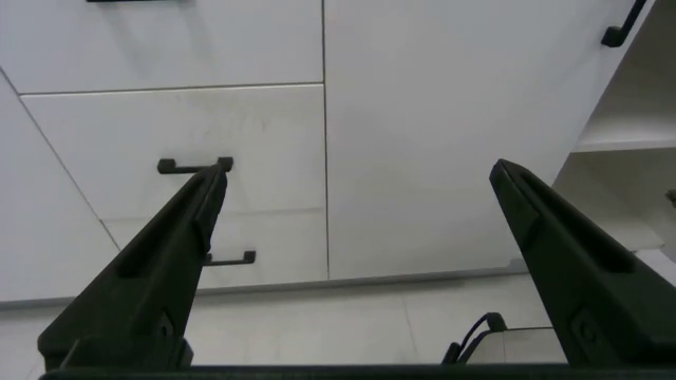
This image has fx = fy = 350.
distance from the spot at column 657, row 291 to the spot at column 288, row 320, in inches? Straight line: 29.5 inches.
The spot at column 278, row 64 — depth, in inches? Its depth is about 16.4 inches.
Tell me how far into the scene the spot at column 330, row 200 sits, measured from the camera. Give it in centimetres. Depth: 56.6 centimetres.
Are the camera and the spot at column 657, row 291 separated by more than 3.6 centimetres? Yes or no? yes
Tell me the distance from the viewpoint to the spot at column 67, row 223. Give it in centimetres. Its depth is about 56.2 centimetres.
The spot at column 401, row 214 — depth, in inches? 23.7 inches, roughly.
